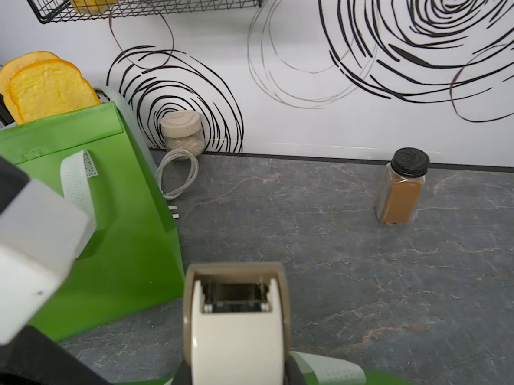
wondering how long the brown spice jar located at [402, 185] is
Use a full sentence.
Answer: The real-world length of the brown spice jar located at [402, 185] comes to approximately 4.4 inches.
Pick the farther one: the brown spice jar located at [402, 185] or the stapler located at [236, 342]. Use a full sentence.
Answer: Between the brown spice jar located at [402, 185] and the stapler located at [236, 342], the object deeper in the scene is the brown spice jar.
